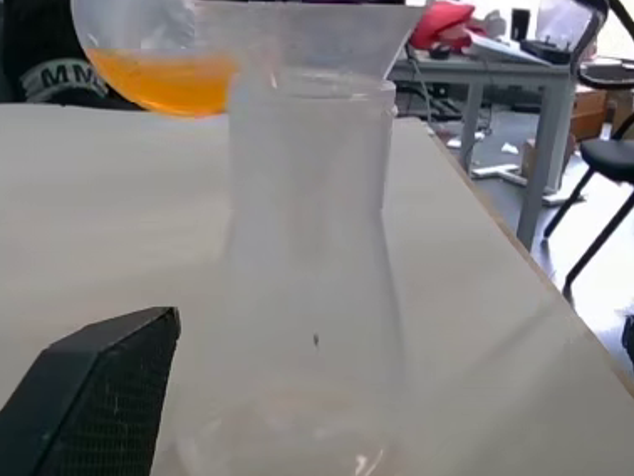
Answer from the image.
In this picture, how far from the camera is the point at (x=512, y=339)? Round it.
Answer:
roughly 33 cm
I'd like the distance from the camera to the point at (x=537, y=342). Round it.
Answer:
roughly 33 cm
Give the depth of the point at (x=519, y=366) relative to the camera. Round it.
Answer:
roughly 31 cm
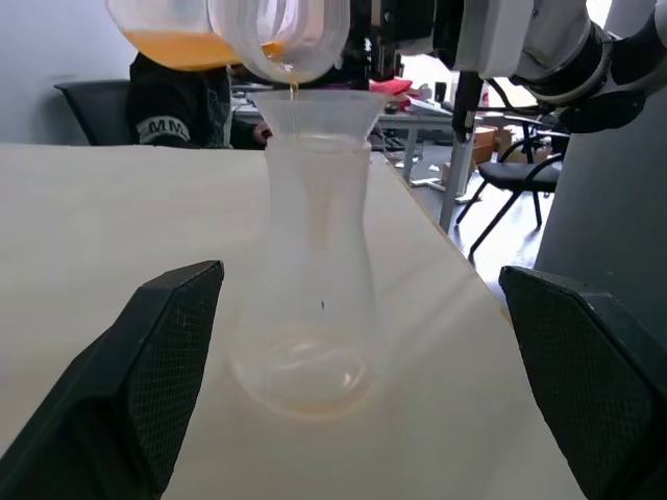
In this picture, how far from the camera is the point at (x=517, y=322)? Round it.
Answer:
roughly 9 cm
I'd like the distance from the camera to the point at (x=473, y=61). Round it.
Answer:
roughly 21 cm
Give the depth of the point at (x=436, y=350) relative to the camera. Round it.
Answer:
roughly 27 cm
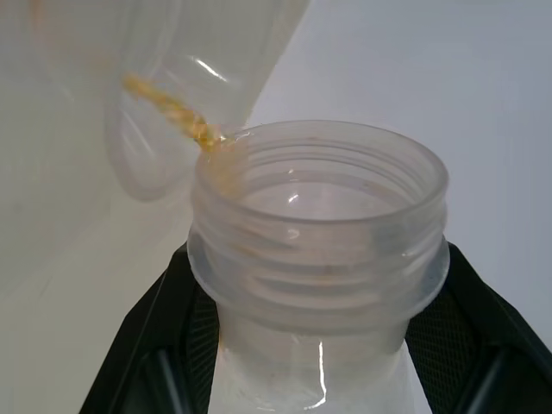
In this picture, how far from the camera is the point at (x=448, y=320)? Round it.
Answer:
roughly 7 cm
I'd like the distance from the camera to the point at (x=230, y=328). Round it.
Answer:
roughly 7 cm
Give the depth of the point at (x=476, y=303) relative to the camera. Round it.
Answer:
roughly 7 cm
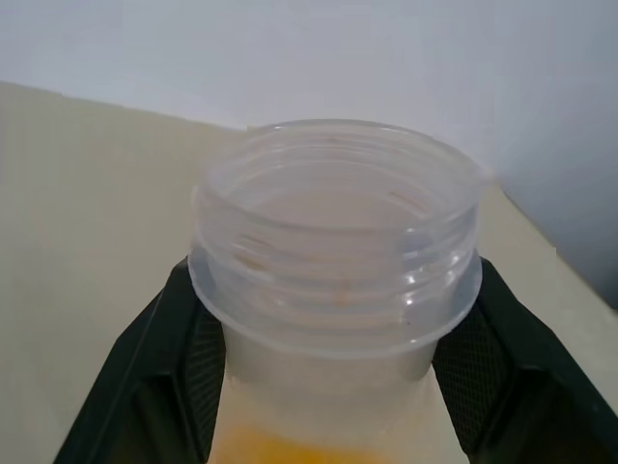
In this picture, how far from the camera is the point at (x=504, y=377)? Round it.
Answer:
roughly 6 cm
I'd like the distance from the camera to the point at (x=213, y=260). Round it.
Answer:
roughly 7 cm
Give the depth of the point at (x=473, y=449) relative to the camera. Round it.
Answer:
roughly 7 cm
